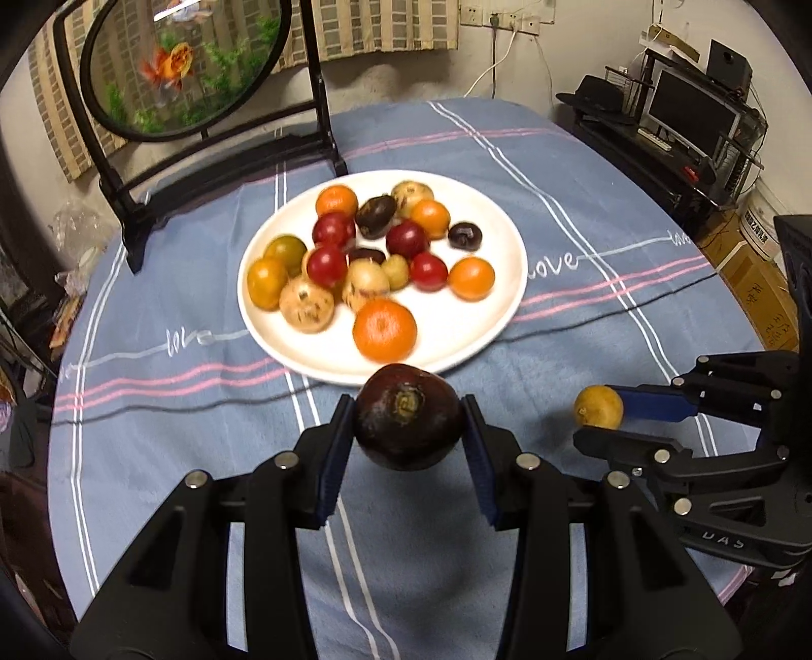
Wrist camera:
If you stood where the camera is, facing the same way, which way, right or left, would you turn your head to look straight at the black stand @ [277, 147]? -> left
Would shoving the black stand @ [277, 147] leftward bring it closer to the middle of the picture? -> no
